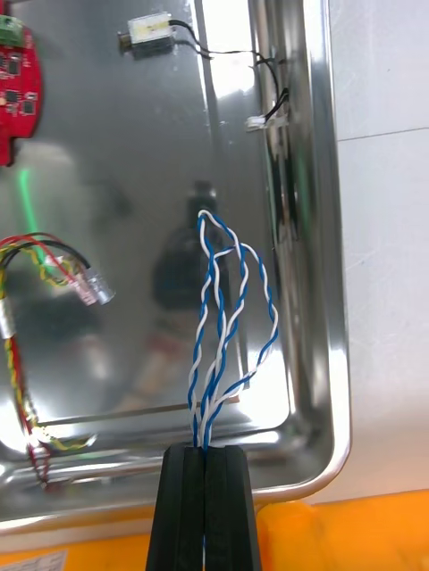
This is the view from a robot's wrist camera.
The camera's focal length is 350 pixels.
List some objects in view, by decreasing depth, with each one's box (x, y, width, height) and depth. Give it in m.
1. multicolored wire harness: [0, 233, 114, 254], 0.195 m
2. metal tray: [0, 0, 350, 529], 0.193 m
3. small solenoid with wires: [118, 12, 171, 120], 0.171 m

